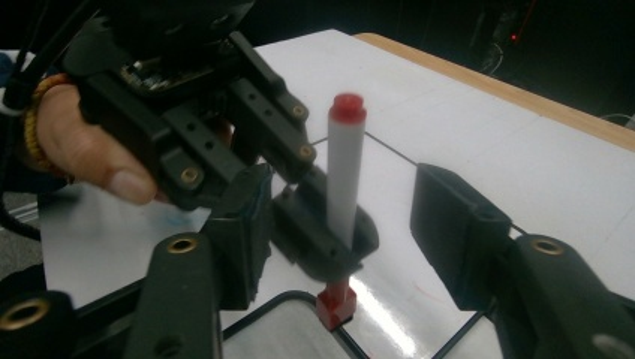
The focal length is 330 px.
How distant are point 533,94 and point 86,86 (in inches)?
20.83

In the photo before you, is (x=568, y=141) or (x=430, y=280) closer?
(x=430, y=280)

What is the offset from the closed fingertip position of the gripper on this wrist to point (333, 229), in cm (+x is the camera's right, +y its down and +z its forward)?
(-0.3, 1.1, 0.3)

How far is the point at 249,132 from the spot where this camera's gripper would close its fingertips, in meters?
0.056

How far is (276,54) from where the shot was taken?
1.694 feet

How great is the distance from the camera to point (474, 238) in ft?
0.247

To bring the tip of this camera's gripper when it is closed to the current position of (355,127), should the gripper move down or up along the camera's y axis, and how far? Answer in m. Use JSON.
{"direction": "up", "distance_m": 0.021}

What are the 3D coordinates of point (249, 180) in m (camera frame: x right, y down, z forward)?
(-0.017, 0.000, 0.083)

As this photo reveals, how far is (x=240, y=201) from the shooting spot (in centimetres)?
7.2

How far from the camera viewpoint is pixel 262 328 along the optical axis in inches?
7.46

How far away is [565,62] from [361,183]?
166.6 cm

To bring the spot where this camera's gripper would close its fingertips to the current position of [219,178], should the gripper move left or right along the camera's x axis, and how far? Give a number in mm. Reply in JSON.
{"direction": "left", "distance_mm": 43}

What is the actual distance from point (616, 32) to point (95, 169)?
1.801 m

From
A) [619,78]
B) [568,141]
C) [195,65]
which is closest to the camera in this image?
[195,65]

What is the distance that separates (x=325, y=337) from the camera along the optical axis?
187 mm

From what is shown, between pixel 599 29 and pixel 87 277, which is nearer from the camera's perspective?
pixel 87 277

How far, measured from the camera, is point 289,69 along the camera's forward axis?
0.475m

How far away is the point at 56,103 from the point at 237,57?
0.312 ft

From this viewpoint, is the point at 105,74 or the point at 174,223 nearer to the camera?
the point at 105,74

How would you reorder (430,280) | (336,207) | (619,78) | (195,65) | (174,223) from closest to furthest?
(336,207) → (195,65) → (430,280) → (174,223) → (619,78)

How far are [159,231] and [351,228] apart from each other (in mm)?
186

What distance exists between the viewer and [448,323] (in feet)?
0.628

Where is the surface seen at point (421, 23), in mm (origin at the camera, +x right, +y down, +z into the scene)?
(482, -721, 1494)

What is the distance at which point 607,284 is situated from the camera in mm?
218

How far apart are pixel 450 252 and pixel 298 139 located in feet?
0.245

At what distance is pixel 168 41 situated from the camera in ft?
0.387

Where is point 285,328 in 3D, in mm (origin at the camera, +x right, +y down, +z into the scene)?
(-19, 87, 190)
